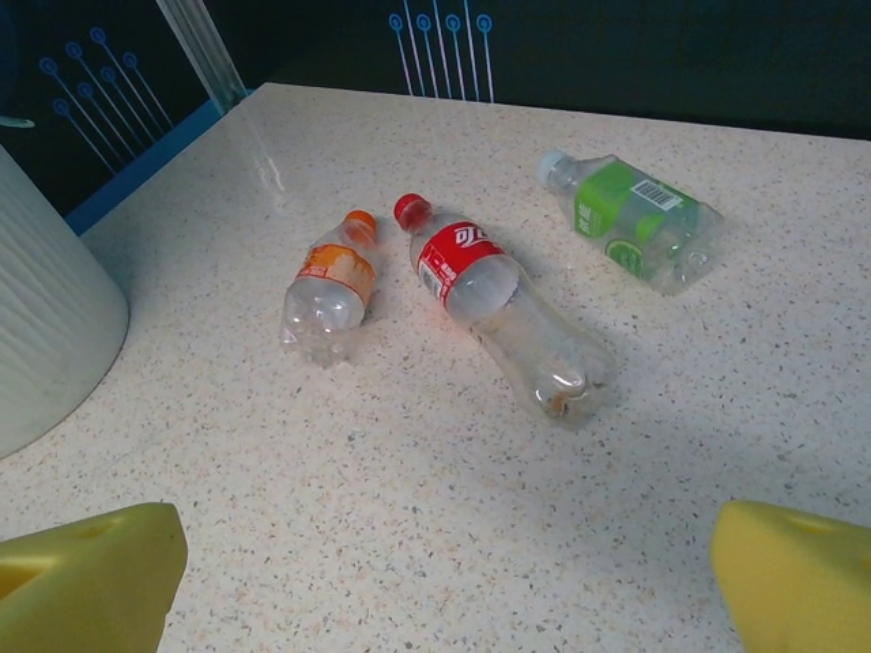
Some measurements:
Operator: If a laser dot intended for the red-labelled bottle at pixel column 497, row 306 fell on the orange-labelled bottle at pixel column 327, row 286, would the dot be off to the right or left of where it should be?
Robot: left
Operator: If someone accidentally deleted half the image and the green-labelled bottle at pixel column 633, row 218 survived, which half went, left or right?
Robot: left
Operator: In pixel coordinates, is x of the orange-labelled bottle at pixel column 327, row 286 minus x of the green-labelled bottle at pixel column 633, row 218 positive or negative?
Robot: negative
